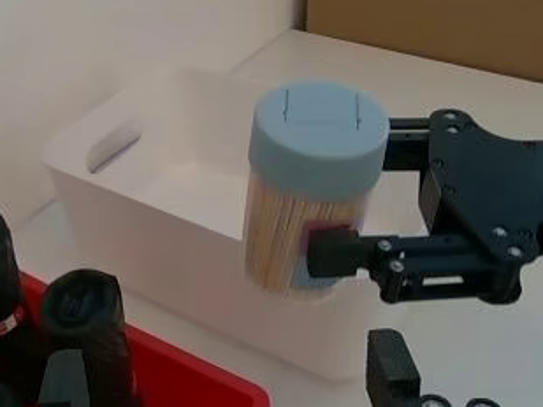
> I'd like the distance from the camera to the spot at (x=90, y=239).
55.7 cm
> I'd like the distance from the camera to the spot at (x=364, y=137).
25.9 cm
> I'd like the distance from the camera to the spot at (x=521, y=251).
25.3 cm
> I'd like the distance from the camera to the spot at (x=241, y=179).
68.6 cm
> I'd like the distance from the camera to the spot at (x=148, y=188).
67.9 cm
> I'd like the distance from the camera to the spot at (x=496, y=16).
84.4 cm
